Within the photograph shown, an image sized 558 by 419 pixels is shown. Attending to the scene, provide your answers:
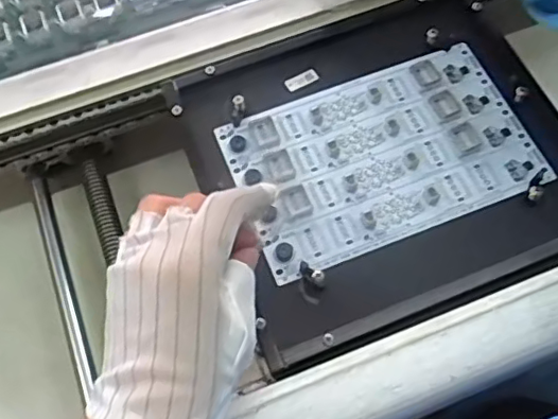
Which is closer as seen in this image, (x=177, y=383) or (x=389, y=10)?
(x=177, y=383)

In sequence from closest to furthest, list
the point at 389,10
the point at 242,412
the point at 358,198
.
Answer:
the point at 242,412
the point at 358,198
the point at 389,10

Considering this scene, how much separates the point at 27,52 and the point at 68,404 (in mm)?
287

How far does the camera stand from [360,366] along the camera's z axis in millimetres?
391

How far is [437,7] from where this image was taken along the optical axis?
505mm

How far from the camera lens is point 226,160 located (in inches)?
18.02

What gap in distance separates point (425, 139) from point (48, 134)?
0.286 metres

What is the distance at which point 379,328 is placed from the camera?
401mm

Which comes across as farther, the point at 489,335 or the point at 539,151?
the point at 539,151

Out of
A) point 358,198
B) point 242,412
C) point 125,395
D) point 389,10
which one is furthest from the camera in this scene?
point 389,10

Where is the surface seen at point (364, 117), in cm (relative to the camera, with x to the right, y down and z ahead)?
(6.4, -6.9, 47.0)

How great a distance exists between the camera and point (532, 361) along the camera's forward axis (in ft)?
1.280

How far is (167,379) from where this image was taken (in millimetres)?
286

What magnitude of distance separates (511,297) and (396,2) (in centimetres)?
25.0

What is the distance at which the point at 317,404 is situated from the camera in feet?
1.248

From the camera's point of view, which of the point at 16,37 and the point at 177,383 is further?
the point at 16,37

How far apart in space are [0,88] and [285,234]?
250 mm

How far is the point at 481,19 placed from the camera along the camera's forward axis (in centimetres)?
50.2

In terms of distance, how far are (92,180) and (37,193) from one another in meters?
0.048

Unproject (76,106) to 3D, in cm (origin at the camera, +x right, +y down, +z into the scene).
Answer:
(-15.6, -7.9, 47.8)

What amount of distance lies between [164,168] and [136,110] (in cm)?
8.5

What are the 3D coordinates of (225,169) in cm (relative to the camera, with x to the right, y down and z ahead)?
(-3.9, -2.9, 45.2)

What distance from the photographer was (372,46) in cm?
49.1
